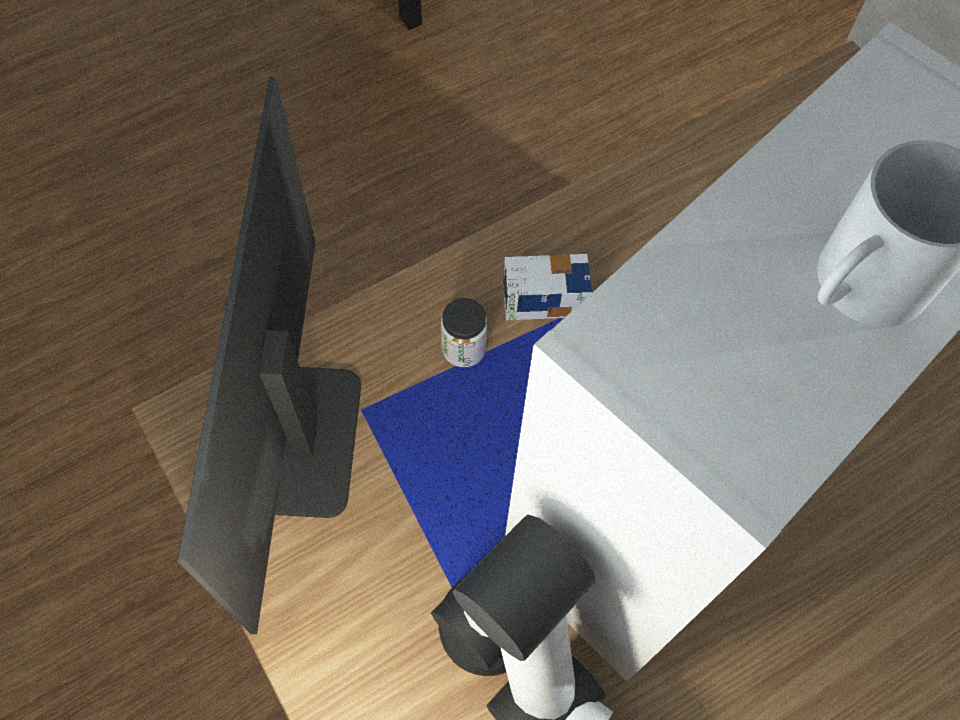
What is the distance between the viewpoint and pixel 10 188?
8.845 ft

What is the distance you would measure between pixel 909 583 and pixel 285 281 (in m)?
0.909

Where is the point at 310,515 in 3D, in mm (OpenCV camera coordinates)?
(-228, 209, 1333)

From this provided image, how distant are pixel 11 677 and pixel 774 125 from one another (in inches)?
75.28

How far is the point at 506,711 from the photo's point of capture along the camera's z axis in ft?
3.681

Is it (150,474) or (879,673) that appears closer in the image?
(879,673)

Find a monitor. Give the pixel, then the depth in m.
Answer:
[266,394], 1.176 m

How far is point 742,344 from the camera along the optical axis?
0.757 m

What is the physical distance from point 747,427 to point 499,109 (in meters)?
2.260

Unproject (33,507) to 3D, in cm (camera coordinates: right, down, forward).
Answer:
(-104.0, 34.3, 230.6)

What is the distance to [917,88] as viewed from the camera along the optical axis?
872mm

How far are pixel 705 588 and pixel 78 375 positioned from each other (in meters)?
2.020

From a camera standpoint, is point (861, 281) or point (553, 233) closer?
point (861, 281)

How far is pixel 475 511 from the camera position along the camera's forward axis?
1348 mm

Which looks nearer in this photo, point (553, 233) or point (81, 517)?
point (553, 233)

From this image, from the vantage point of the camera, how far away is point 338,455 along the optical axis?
1.369 meters

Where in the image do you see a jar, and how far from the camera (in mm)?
(463, 332), 1353 mm

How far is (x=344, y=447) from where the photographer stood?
137.4 cm

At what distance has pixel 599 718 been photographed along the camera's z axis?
1126 mm
